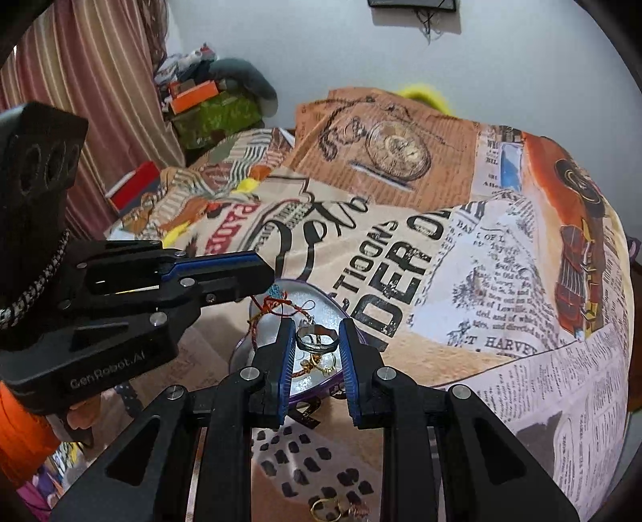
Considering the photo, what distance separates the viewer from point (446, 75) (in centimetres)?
77.0

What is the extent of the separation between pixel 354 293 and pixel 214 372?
0.146 m

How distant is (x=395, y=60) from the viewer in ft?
2.762

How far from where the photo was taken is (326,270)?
9.41 inches

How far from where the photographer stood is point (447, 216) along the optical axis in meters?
0.245

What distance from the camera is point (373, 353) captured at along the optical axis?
9.2 cm

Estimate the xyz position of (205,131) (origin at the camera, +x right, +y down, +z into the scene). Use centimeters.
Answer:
(-65.2, -81.4, 124.5)

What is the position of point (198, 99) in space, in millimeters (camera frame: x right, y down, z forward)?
(-646, -934, 1056)

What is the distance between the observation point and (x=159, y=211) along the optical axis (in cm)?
69.4

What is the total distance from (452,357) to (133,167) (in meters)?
1.890

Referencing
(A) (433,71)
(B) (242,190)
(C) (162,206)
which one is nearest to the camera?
(B) (242,190)

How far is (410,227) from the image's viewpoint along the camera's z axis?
0.245 metres

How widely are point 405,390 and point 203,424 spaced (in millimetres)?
65

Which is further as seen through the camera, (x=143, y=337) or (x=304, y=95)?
(x=304, y=95)

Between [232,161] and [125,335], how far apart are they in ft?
3.009

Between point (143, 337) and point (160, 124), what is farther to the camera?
point (160, 124)

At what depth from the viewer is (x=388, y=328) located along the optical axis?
19.5 centimetres
